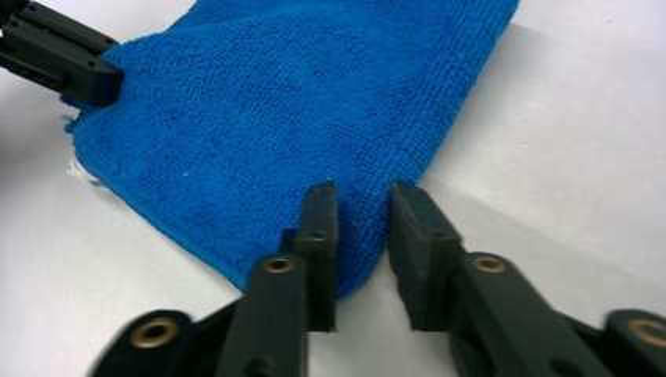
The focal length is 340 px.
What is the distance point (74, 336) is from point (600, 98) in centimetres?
21.0

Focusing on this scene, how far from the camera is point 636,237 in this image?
3.65 inches

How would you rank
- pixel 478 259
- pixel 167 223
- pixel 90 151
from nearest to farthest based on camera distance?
pixel 478 259, pixel 167 223, pixel 90 151

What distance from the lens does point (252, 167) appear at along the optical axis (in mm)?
120

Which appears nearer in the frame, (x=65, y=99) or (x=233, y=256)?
(x=233, y=256)

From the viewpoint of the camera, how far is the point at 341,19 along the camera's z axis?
0.137 meters

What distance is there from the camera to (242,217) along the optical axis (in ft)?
0.355

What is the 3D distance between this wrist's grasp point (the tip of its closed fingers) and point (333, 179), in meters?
0.015

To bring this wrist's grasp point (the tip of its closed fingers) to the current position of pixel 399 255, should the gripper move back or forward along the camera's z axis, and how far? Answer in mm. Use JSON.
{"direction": "back", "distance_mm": 28}

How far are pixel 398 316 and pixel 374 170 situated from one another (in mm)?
44

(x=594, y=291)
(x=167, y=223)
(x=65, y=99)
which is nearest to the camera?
(x=594, y=291)

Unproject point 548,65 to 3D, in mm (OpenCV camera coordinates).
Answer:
(79, -45, 124)

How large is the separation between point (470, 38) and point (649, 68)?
63 millimetres

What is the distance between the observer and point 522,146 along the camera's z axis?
113 mm

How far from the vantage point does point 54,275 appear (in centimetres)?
15.0

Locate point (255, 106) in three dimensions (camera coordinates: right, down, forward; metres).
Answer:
(-0.030, -0.032, 0.134)

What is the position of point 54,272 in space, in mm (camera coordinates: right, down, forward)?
(-124, 38, 150)

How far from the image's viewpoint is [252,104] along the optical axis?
0.135 m

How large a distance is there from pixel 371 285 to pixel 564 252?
5.6 centimetres

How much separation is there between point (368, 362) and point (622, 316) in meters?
0.065

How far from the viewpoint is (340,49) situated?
0.132 metres

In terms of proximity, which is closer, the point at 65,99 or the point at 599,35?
the point at 599,35

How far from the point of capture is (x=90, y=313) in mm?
135

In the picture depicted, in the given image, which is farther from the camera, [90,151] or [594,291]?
[90,151]

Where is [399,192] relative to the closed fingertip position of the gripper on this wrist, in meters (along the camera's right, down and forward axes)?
(0.009, -0.005, -0.024)

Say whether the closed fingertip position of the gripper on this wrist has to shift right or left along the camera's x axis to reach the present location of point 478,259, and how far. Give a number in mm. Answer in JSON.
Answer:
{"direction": "right", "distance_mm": 20}

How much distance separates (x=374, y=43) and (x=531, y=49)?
60 millimetres
